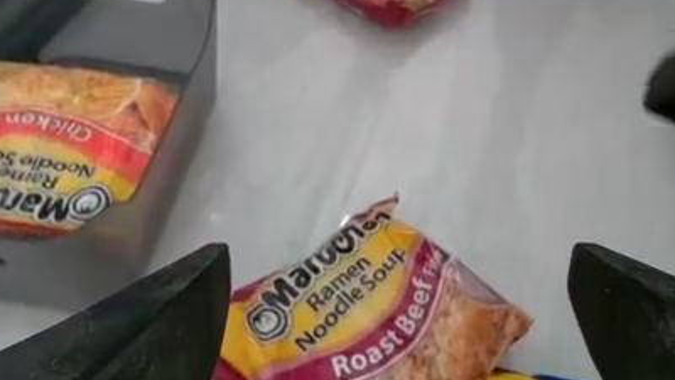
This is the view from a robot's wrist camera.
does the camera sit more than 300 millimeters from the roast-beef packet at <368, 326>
no
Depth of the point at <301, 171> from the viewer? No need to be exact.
Its depth is about 34 centimeters.
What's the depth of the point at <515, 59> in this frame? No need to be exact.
I'd estimate 42 centimeters.
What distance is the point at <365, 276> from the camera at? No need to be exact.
It's roughly 26 centimeters from the lens.
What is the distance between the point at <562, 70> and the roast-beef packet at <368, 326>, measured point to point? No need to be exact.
That's roughly 28 centimeters.
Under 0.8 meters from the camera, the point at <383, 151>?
yes
